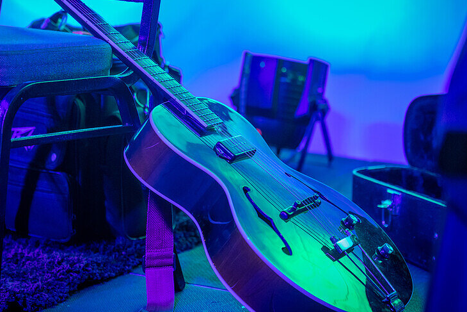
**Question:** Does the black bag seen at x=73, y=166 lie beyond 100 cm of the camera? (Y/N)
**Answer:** Y

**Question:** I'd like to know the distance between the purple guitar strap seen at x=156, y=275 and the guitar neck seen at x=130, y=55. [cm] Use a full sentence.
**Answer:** The distance of the purple guitar strap seen at x=156, y=275 from the guitar neck seen at x=130, y=55 is about 39.6 cm.

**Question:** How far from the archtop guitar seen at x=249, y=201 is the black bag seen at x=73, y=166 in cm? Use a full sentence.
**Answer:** Going straight from the black bag seen at x=73, y=166 to the archtop guitar seen at x=249, y=201 covers 58.5 cm.

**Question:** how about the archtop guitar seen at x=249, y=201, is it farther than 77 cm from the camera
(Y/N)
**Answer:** Y

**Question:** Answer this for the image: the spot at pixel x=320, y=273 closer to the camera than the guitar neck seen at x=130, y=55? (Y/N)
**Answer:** Y

